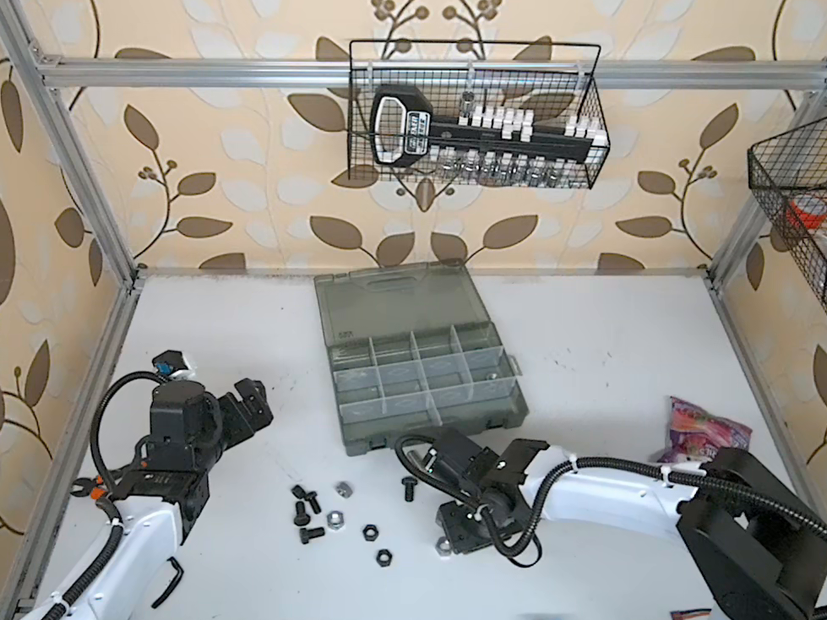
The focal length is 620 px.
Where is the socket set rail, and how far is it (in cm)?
(475, 144), 85.8 cm
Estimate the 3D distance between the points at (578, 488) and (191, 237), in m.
0.900
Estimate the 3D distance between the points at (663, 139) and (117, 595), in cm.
101.8
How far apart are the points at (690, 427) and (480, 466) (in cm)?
43.7
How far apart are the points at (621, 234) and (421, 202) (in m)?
0.392
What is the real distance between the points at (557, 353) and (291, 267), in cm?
54.6
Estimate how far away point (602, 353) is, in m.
1.105
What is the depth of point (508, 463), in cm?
66.6
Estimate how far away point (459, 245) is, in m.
1.214
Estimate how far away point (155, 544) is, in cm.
56.6
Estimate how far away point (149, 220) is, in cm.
118.0
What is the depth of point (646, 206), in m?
1.139
